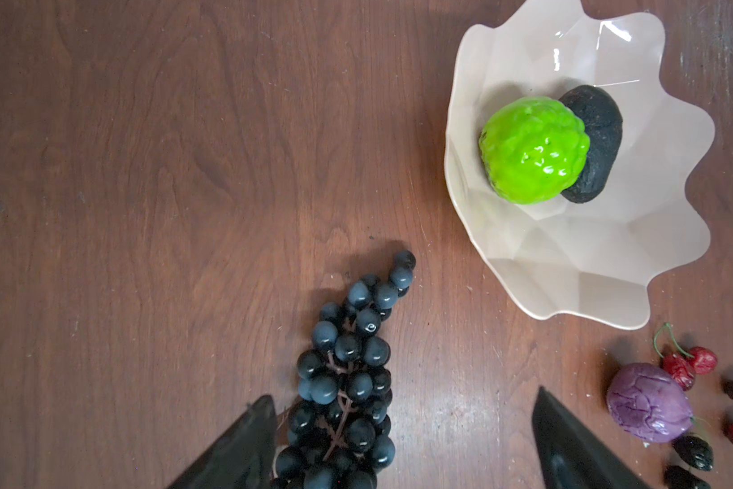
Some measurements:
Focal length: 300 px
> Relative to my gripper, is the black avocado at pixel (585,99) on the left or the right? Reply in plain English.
The black avocado at pixel (585,99)? right.
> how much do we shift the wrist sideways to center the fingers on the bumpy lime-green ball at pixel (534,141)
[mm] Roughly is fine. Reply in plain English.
Roughly 94 mm right for the bumpy lime-green ball at pixel (534,141).
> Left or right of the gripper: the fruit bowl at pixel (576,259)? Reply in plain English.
Right, that's it.
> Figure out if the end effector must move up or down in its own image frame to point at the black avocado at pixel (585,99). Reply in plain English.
Camera frame says up.
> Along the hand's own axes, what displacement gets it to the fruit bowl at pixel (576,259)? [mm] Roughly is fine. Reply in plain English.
The hand-frame displacement from the fingertips to the fruit bowl at pixel (576,259) is 147 mm right, 46 mm down and 158 mm forward.
